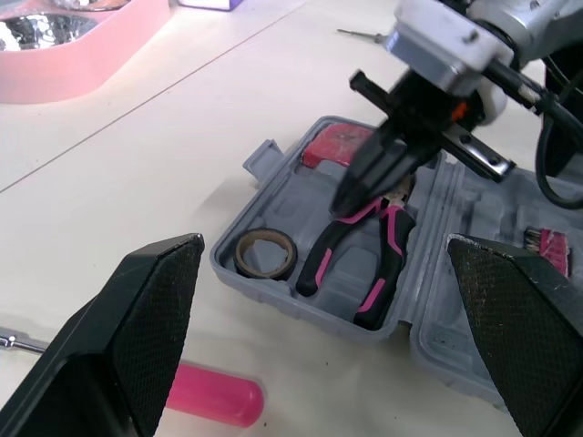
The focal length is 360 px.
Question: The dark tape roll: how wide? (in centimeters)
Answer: 4.1 cm

